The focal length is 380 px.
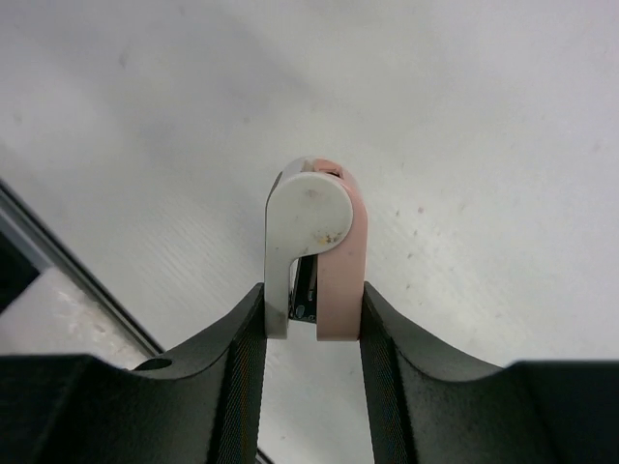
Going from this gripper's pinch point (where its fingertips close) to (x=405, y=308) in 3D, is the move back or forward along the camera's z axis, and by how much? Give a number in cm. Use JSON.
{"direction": "forward", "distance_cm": 10.4}

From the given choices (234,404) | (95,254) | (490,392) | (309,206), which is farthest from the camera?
(95,254)

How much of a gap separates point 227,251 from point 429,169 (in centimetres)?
14.8

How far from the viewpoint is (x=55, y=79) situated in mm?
262

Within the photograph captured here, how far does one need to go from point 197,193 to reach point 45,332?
0.131 m

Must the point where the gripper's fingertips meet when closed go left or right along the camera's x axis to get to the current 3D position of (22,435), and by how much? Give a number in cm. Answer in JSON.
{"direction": "left", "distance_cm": 2.2}

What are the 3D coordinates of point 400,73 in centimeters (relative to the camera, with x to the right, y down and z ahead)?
(5.9, -11.5, 26.6)

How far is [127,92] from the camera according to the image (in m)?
0.262

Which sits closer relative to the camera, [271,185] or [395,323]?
[395,323]

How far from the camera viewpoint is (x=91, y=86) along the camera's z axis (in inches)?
10.31

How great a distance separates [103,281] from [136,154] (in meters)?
0.089

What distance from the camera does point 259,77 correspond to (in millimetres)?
264

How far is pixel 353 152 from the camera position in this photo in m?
0.261

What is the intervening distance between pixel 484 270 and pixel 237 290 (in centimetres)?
16.6

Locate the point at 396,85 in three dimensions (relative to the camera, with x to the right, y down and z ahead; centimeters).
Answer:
(5.5, -10.7, 26.6)

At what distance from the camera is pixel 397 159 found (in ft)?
0.858

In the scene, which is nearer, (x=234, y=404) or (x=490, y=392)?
(x=490, y=392)

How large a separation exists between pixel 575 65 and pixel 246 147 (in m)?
0.242

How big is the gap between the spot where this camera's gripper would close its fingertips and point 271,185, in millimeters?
125

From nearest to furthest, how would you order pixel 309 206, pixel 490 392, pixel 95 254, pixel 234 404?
pixel 490 392 → pixel 234 404 → pixel 309 206 → pixel 95 254

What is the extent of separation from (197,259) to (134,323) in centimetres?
5.8

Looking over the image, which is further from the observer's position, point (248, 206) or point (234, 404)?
point (248, 206)

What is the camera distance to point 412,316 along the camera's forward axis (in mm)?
253

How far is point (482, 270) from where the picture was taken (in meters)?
0.256

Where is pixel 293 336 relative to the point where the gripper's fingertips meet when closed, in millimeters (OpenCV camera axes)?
(-14, 47, 101)

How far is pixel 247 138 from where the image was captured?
26.1cm

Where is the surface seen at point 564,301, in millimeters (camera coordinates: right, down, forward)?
(168, 43, 256)
